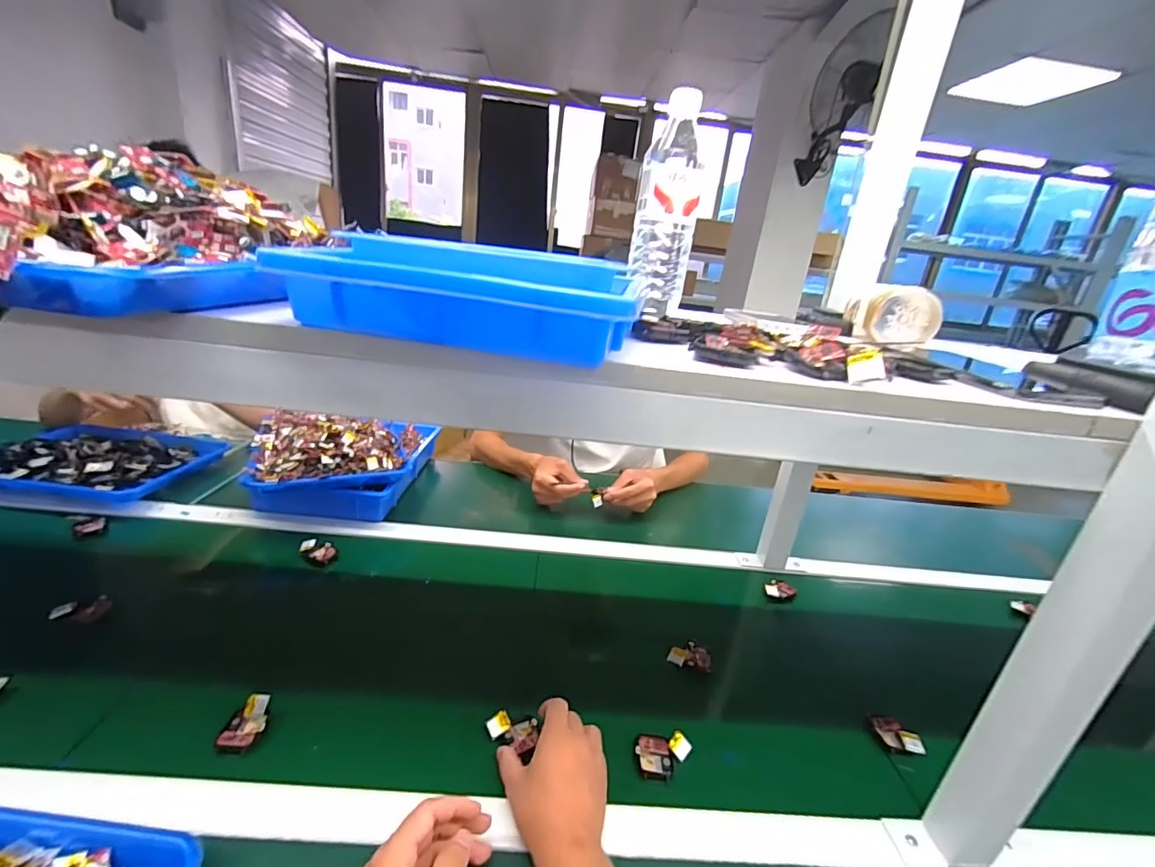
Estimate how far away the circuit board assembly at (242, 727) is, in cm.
48.2
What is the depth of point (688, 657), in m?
0.630
